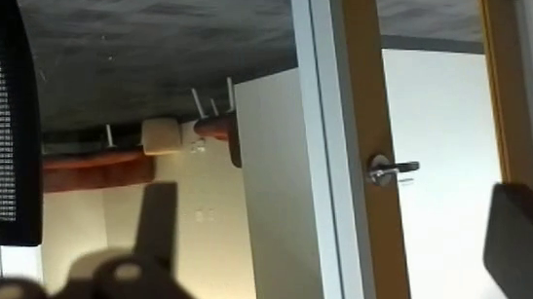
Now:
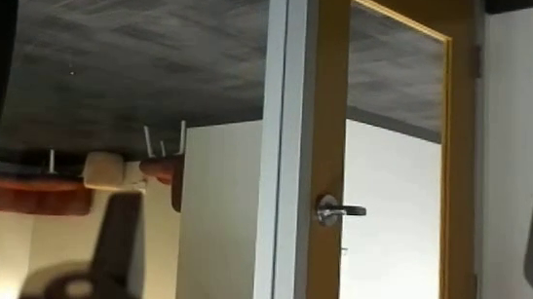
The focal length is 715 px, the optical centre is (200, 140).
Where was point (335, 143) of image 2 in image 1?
[377, 102]
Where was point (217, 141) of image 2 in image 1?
[266, 93]
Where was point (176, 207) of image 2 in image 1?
[237, 163]
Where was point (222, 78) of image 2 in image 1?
[259, 33]
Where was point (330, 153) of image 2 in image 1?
[374, 112]
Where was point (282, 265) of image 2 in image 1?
[342, 231]
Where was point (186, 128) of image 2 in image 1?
[233, 84]
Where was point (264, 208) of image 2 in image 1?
[317, 178]
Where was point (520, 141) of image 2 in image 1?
out of view
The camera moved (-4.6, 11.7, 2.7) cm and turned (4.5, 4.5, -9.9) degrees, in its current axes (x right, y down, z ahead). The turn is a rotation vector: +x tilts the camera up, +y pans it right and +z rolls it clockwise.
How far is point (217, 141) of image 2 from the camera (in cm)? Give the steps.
Same point in image 1: (266, 93)
Lens distortion: small
Corrected for the turn = (266, 93) rotated by (-4.5, -4.5, 9.9) degrees = (212, 156)
Disparity in y = 156 - 141 = 15 px
Pixels from centre = 156 - 140 = 16 px
Depth = (focal length * move down - pixels from centre * move ahead) / disparity = (715 * 11.7 - 16 * 2.7) / 15 = (8365.5 - 43.2) / 15 = 8322.3 / 15 = 554.8 cm
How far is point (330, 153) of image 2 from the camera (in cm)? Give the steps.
Same point in image 1: (374, 112)
Lens distortion: small
Corrected for the turn = (374, 112) rotated by (-4.5, -4.5, 9.9) degrees = (313, 193)
Disparity in y = 193 - 153 = 40 px
Pixels from centre = 193 - 140 = 53 px
Depth = (focal length * move down - pixels from centre * move ahead) / disparity = (715 * 11.7 - 53 * 2.7) / 40 = (8365.5 - 143.1) / 40 = 8222.4 / 40 = 205.6 cm
